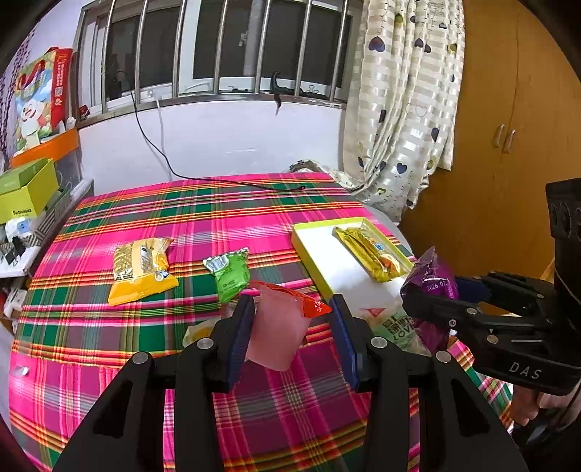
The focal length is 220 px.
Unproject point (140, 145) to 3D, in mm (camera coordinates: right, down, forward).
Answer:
(-516, -342, 597)

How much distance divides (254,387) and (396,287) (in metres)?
0.25

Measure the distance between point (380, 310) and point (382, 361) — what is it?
0.17m

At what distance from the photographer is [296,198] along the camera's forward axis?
51.4cm

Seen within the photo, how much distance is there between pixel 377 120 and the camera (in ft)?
2.26

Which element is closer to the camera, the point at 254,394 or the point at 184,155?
the point at 254,394

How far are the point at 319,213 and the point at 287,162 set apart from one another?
426 mm

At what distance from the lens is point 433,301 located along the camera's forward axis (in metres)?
0.12

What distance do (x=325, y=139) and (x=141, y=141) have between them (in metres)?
0.68

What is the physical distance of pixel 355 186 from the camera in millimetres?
840

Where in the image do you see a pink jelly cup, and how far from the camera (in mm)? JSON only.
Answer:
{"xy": [275, 326], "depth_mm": 108}

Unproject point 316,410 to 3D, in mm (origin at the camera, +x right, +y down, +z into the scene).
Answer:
(28, 169, 179)

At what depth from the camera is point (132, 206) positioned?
1.387ft

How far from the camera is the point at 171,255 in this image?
1.062ft

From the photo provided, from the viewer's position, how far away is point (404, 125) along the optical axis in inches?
26.97

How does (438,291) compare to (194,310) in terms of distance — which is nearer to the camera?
(438,291)

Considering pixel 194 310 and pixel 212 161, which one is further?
pixel 212 161

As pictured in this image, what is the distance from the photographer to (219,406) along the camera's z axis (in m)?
0.17
